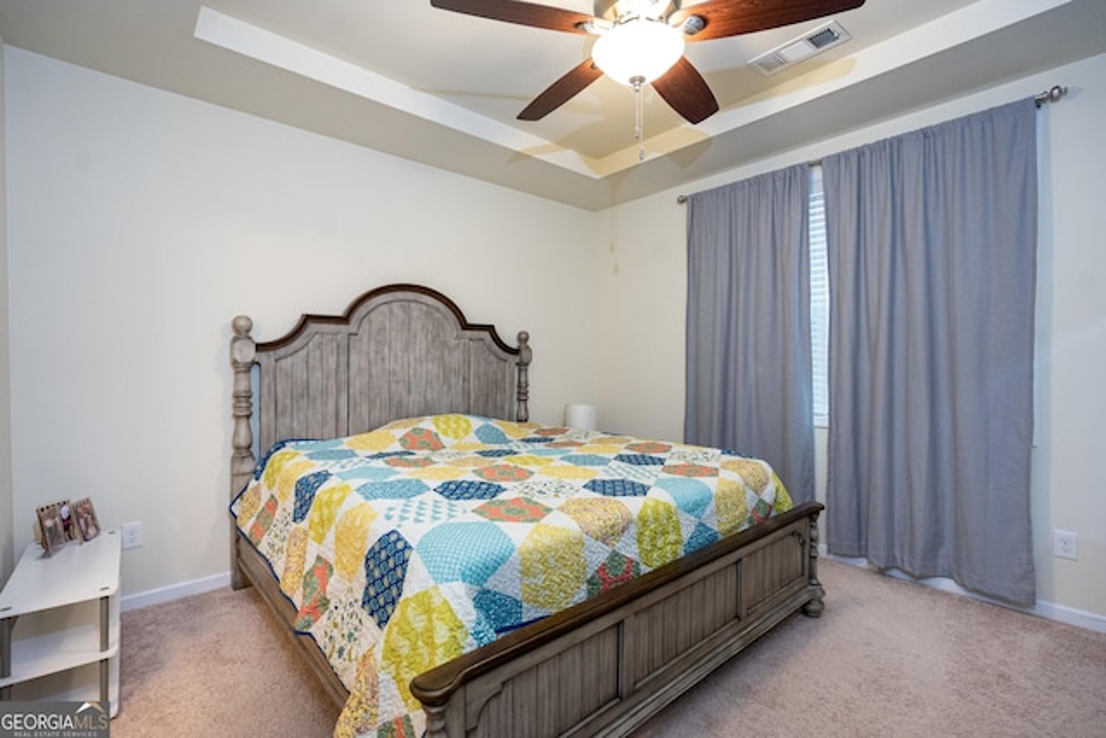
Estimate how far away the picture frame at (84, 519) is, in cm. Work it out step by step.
Edges: (80, 499), (91, 540)
True span ≈ 18.0 cm
Span in the image = √((91 − 80)² + (540 − 499)²) = 42 px
Focal length ≈ 520 px
Distance from the camera = focal length × true span ÷ span in the image = 520 × 18.0 ÷ 42 = 222.9 cm
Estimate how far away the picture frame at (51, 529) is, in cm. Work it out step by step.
Edges: (49, 504), (49, 556)
True span ≈ 20.7 cm
Span in the image = 556 − 504 = 52 px
Distance from the camera = focal length × true span ÷ span in the image = 520 × 20.7 ÷ 52 = 207.0 cm
